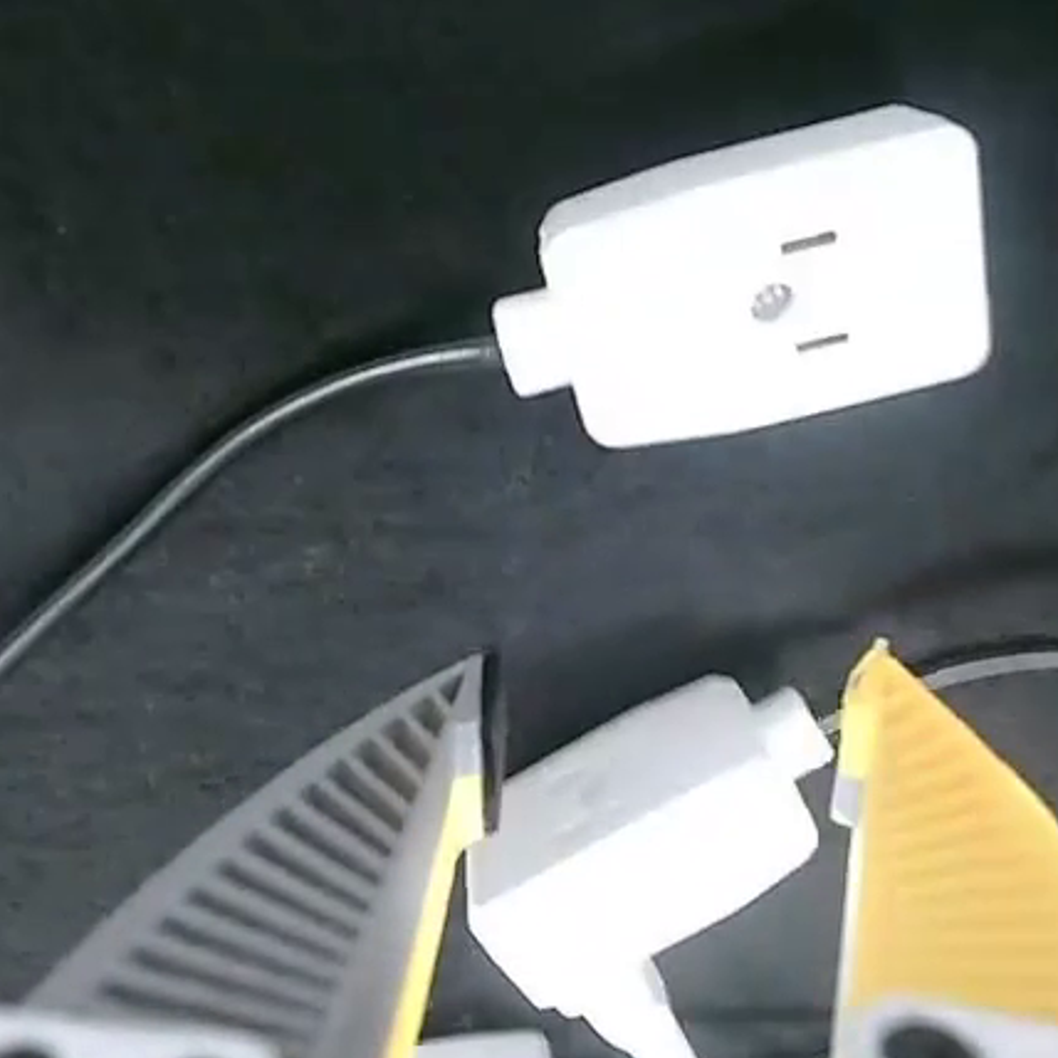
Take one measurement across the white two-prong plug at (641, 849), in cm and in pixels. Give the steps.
Physical size ≈ 5.9 cm
Endpoints: (566, 1018), (719, 678)
Size in the image = √((719 − 566)² + (1018 − 678)²) = 373 px
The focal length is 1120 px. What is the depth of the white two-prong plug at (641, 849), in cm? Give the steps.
Depth = focal length × physical size / size in the image = 1120 × 5.9 / 373 = 17.7 cm
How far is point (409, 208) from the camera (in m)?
0.143
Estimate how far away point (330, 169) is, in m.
0.140
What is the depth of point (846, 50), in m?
0.138
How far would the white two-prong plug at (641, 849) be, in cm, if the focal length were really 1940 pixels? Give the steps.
Depth = focal length × physical size / size in the image = 1940 × 5.9 / 373 = 30.7 cm
